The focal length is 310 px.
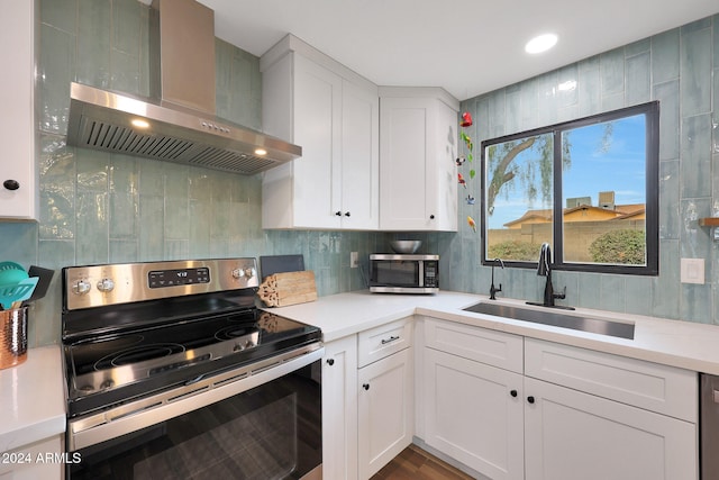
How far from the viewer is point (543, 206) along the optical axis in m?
2.07

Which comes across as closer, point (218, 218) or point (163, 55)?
point (163, 55)

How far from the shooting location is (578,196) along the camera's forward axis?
1.92 meters

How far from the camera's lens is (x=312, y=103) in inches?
68.5

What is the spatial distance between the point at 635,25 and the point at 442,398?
2164mm

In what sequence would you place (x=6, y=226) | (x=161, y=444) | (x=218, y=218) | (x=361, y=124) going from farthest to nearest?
1. (x=361, y=124)
2. (x=218, y=218)
3. (x=6, y=226)
4. (x=161, y=444)

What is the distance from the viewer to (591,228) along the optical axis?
188 centimetres

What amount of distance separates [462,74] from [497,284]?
1.43 m

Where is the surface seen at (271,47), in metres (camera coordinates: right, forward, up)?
(-0.50, 1.75, 1.08)

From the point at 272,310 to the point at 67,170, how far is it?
3.46ft

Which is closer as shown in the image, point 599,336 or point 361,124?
point 599,336

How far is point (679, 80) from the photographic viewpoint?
5.10 feet

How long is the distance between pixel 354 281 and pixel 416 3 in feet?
5.68

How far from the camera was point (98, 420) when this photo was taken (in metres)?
0.76

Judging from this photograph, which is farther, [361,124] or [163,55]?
[361,124]

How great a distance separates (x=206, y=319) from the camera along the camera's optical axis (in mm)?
1493

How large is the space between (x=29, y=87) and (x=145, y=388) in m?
0.96

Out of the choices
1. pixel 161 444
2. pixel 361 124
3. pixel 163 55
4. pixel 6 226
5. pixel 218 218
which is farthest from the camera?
pixel 361 124

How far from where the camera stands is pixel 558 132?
1.99 metres

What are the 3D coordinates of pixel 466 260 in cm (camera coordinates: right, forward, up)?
(82, 236, -15)

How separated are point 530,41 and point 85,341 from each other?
248 centimetres

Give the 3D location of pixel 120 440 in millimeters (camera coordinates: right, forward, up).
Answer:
(-611, 795, -512)

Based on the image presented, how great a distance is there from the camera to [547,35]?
1613 mm
